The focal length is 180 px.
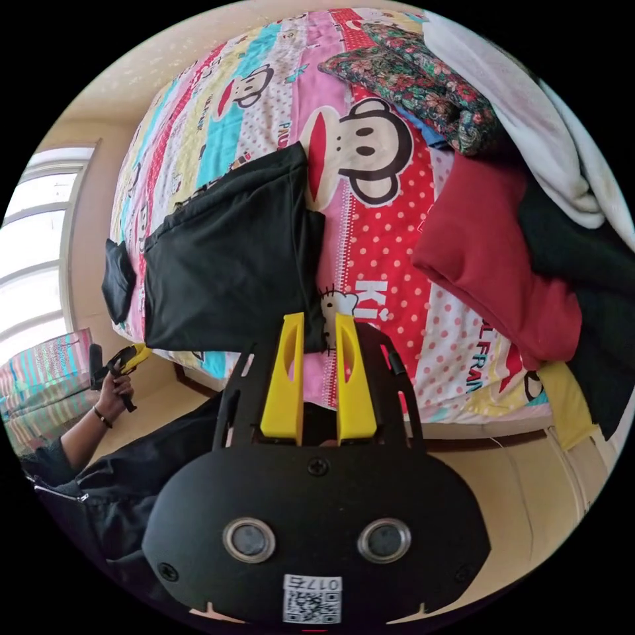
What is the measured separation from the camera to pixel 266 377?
0.077 m

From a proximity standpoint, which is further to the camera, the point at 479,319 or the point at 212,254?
the point at 212,254

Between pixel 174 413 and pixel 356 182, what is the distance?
1579 millimetres

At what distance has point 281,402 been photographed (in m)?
0.068

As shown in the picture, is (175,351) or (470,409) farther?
(175,351)

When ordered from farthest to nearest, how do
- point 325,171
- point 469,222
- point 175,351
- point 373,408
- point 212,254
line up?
point 175,351, point 212,254, point 325,171, point 469,222, point 373,408

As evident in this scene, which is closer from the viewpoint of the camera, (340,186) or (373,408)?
(373,408)

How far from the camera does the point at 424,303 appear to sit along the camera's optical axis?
185 millimetres

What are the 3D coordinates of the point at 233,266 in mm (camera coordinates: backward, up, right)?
(-242, 83, -122)

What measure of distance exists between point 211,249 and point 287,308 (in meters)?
0.158

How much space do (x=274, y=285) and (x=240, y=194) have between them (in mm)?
154

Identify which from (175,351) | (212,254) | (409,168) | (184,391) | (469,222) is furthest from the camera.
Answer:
(184,391)

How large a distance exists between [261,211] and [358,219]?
0.131 meters

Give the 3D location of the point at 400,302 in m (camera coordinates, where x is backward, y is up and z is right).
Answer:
(-0.194, 0.024, 0.092)

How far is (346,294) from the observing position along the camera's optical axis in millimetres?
215

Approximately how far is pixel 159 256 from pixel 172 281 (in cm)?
8.3

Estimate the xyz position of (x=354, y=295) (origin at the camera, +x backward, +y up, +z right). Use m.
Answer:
(-0.212, 0.034, 0.043)

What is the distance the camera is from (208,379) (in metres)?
1.401

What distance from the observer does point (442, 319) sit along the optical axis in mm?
181

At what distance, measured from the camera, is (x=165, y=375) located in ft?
4.135

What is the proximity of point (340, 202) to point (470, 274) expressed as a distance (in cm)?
16.9

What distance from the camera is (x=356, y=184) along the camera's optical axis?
0.189 metres

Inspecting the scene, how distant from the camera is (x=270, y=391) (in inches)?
2.82
